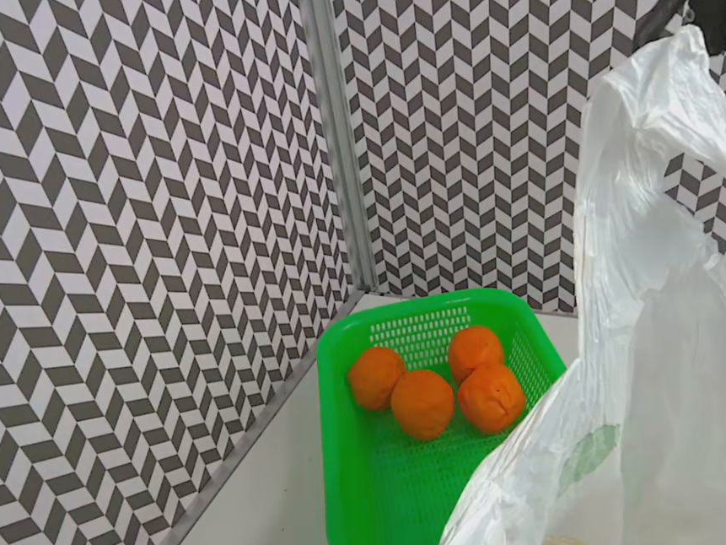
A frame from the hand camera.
**Question:** how far away is the spot at pixel (244,388) from the camera in this shot
(Unit: inches)
**Answer:** around 28.5 inches

**Question:** Which one is deeper in the image, the spot at pixel (183,11) or the spot at pixel (723,21)?
**Answer:** the spot at pixel (183,11)

**Question:** What's the distance from my viewpoint to the spot at pixel (180,253), in inches?
**Answer:** around 24.2 inches

**Question:** Estimate the camera's range to the spot at pixel (483,5). (Unit: inches)
**Answer:** around 28.3 inches

**Question:** How much more remote from the camera is the spot at pixel (179,479) than the spot at pixel (7,495), in inches?
**Answer:** around 6.6 inches

**Question:** Give the 3D distance separating the spot at pixel (7,495) and the spot at pixel (179,479). (Unit: inches)
**Answer:** around 7.7 inches

